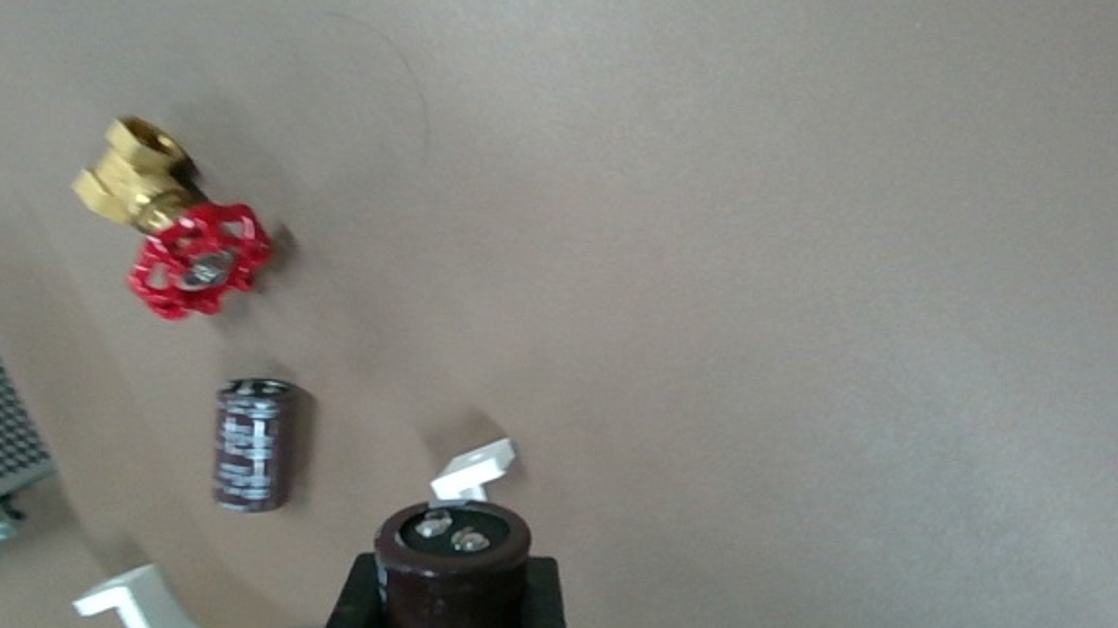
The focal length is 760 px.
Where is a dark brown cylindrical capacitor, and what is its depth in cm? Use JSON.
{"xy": [255, 415], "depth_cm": 28.0}
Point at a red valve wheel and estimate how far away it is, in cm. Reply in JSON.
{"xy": [209, 255], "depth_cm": 26.0}
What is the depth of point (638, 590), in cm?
29.1
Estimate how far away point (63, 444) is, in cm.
33.2
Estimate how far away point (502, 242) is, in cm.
27.5
